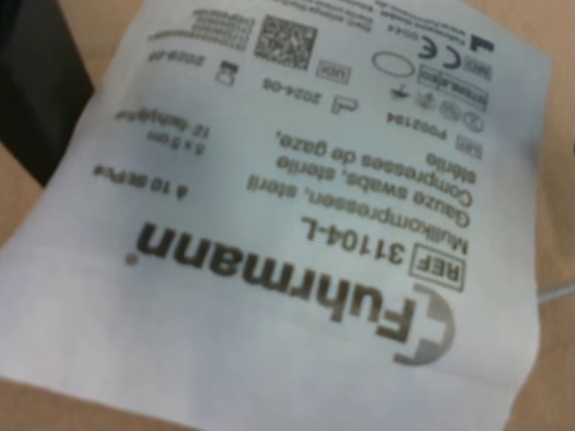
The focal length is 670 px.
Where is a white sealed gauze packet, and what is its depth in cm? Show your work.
Location: (301, 209)
Opposite edges: (73, 135), (534, 256)
Span in the image = √((534 − 73)² + (256 − 135)²) = 477 px
Actual span ≈ 6.6 cm
Depth = focal length × actual span / span in the image = 670 × 6.6 / 477 = 9.3 cm
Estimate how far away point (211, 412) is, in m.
0.075
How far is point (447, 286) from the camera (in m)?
0.083
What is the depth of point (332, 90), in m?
0.098
